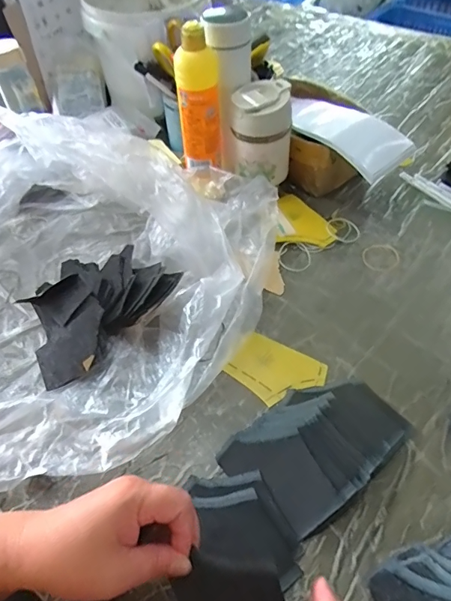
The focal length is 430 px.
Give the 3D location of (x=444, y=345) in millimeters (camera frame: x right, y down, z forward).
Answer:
(247, 50, 484)

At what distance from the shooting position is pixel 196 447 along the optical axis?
0.424 meters

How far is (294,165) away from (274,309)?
9.47 inches

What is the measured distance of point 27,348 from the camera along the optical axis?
50.4 centimetres

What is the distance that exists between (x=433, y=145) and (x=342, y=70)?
30.3 cm

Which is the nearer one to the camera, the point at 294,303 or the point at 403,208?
the point at 294,303

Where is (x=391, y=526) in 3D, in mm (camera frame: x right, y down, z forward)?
(143, 195, 371)

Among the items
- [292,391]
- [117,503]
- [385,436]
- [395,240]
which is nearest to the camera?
[117,503]

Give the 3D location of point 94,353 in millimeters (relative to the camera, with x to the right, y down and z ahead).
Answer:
(-142, 57, 467)

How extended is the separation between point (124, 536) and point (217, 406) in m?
0.179

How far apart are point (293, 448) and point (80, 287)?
0.291 metres

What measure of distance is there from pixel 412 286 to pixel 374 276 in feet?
0.154

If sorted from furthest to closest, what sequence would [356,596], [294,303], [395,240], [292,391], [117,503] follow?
[395,240] > [294,303] > [292,391] > [356,596] > [117,503]

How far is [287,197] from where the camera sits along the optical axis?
0.644 metres

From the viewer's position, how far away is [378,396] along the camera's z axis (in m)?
0.449

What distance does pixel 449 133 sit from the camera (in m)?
0.742

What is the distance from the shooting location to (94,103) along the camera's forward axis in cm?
78.9

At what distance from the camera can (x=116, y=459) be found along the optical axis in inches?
15.73

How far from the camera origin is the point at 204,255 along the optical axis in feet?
1.693

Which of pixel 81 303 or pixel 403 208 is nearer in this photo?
pixel 81 303

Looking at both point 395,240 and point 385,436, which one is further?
point 395,240

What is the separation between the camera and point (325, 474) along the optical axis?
0.384 metres

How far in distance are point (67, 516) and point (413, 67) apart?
38.96 inches
